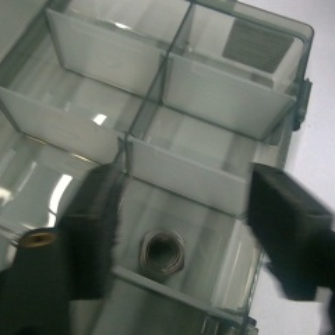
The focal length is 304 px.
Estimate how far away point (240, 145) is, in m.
0.173
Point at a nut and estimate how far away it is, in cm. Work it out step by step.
Pixel: (162, 251)
Opposite edges: (138, 256), (183, 256)
Span in pixels = 183 - 138 = 45 px
Actual span: about 2.0 cm
Depth = focal length * actual span / span in pixels = 304 * 2.0 / 45 = 13.5 cm
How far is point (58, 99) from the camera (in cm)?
17.6
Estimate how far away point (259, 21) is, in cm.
16.1
